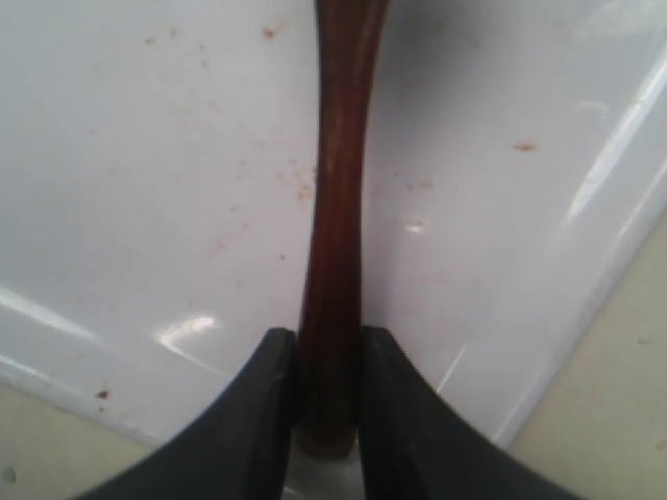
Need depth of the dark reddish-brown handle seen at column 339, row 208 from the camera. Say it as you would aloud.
ninety-five millimetres
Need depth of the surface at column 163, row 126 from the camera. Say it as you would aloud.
one hundred twenty-five millimetres
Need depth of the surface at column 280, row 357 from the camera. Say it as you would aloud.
ninety-eight millimetres
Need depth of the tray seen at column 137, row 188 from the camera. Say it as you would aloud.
one hundred twenty-seven millimetres
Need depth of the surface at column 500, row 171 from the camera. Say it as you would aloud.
one hundred twenty-nine millimetres
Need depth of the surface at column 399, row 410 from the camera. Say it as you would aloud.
eighty-one millimetres
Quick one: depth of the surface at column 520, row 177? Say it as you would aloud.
one hundred twenty-nine millimetres
